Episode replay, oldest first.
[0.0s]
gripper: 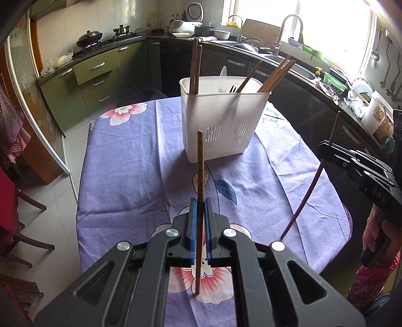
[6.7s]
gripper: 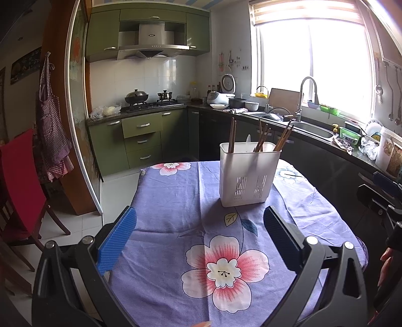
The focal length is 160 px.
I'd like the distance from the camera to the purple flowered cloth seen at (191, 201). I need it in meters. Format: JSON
{"result_m": 0.416}
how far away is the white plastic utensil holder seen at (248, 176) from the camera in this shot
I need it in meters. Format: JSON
{"result_m": 0.346}
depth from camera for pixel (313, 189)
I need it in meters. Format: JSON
{"result_m": 0.425}
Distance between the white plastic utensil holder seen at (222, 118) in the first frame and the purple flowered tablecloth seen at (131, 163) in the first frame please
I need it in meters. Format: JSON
{"result_m": 0.207}
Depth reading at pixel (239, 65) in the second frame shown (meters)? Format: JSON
{"result_m": 1.628}
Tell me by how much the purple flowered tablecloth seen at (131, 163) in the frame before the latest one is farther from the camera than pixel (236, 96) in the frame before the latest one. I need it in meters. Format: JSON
{"result_m": 0.102}
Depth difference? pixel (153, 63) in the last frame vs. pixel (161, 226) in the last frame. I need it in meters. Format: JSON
{"result_m": 1.555}
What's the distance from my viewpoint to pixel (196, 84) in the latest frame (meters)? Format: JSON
{"result_m": 2.318}
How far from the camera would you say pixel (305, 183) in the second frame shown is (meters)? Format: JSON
{"result_m": 0.460}
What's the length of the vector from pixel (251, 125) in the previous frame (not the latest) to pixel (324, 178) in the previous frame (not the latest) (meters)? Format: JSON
{"result_m": 0.265}
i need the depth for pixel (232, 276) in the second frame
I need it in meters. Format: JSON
{"result_m": 0.222}
